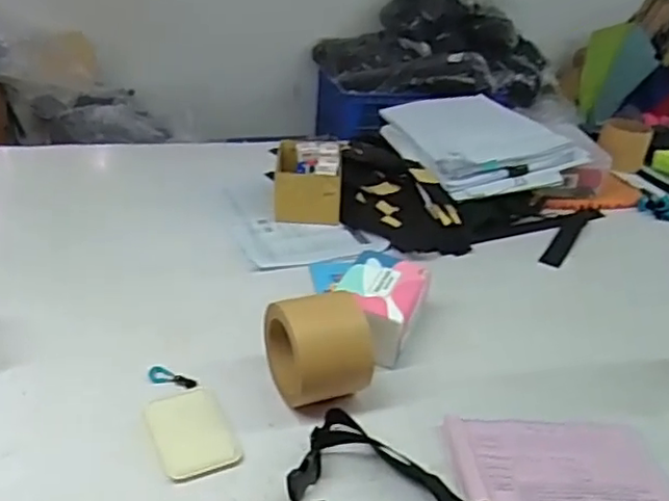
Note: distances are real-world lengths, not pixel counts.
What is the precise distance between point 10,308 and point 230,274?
10.51 inches

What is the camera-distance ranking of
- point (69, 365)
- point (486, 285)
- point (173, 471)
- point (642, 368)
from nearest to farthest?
point (173, 471)
point (69, 365)
point (642, 368)
point (486, 285)

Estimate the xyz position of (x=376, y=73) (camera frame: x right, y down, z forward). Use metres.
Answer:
(0.127, -0.550, 2.071)

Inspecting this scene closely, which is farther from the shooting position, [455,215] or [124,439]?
[455,215]

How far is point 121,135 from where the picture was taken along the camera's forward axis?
1.945 metres

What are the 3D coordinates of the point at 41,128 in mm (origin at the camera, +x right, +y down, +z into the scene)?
(-918, -383, 2014)

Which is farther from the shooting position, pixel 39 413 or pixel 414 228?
pixel 414 228

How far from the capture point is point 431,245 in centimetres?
93.9

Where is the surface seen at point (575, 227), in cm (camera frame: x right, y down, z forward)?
(36.6, -3.6, 104.4)

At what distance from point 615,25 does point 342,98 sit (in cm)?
93.9

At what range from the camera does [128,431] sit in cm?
62.0

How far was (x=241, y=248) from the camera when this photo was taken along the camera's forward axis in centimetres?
91.5

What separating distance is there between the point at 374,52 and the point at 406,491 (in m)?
1.809

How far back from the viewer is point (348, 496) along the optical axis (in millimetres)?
575

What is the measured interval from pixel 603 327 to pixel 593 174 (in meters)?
0.297

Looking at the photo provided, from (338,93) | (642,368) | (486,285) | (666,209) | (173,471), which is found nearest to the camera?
(173,471)

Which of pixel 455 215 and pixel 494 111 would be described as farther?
pixel 494 111

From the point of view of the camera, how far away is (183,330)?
751 millimetres

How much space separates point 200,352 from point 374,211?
393 millimetres

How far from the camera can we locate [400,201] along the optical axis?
3.303 ft

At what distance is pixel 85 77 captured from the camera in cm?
197.6

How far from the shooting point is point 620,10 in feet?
7.644

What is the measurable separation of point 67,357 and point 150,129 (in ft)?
4.634
